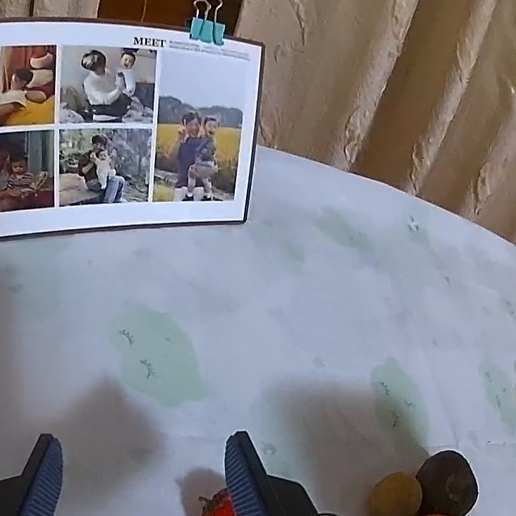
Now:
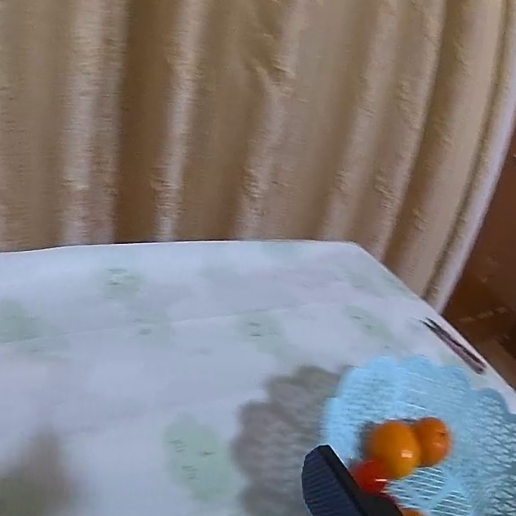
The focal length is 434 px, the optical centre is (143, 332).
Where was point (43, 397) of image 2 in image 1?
[393, 304]
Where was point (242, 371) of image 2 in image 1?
[511, 337]
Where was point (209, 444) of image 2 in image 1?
[504, 383]
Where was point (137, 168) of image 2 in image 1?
[395, 136]
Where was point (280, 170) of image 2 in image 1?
[491, 182]
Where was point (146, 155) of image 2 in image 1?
[408, 127]
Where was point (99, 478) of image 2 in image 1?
[449, 386]
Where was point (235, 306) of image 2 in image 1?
[494, 284]
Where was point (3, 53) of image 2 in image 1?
out of view
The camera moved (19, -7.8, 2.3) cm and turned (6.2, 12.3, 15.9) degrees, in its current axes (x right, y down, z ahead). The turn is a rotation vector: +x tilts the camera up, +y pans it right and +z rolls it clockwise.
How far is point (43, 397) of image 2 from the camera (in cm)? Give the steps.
Same point in image 1: (393, 304)
Lens distortion: too large to triangulate
Depth ≈ 30.7 cm
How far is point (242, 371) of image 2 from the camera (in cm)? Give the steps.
Same point in image 1: (511, 337)
Lens distortion: too large to triangulate
Depth ≈ 34.9 cm
